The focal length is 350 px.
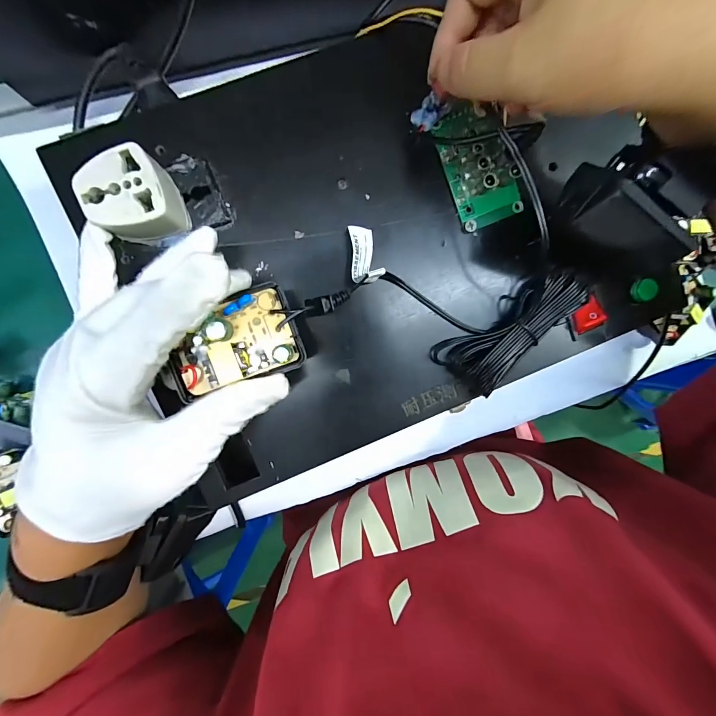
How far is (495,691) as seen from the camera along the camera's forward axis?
0.513 feet

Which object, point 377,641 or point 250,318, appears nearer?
point 250,318

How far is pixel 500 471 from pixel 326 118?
25.3 centimetres

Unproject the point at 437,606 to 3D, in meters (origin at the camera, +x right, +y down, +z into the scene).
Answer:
(0.045, 0.141, 0.196)

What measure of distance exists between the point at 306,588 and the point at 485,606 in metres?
0.11

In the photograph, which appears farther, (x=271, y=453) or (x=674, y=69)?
(x=271, y=453)

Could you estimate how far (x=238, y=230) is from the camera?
202mm

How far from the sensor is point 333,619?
0.668 ft

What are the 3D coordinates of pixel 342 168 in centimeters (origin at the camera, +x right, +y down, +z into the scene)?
(-0.9, -11.3, 20.8)

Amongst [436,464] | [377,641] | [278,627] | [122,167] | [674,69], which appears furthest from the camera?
[436,464]

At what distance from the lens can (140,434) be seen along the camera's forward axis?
0.14m

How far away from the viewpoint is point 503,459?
25.6cm

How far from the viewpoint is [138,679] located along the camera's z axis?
0.21 meters

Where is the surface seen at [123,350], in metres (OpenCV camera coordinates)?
(-0.081, -0.003, 0.120)

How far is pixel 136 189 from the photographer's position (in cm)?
16.4

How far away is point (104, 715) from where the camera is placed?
0.627 ft

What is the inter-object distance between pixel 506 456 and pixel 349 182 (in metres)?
0.22

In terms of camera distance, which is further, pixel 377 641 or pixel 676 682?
pixel 377 641

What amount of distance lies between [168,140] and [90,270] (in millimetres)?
86

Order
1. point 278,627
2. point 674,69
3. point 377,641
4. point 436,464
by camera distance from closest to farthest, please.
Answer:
point 674,69 < point 377,641 < point 278,627 < point 436,464

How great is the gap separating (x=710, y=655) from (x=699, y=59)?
21.6 cm

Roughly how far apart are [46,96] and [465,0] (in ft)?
0.87

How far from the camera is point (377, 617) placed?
0.658ft
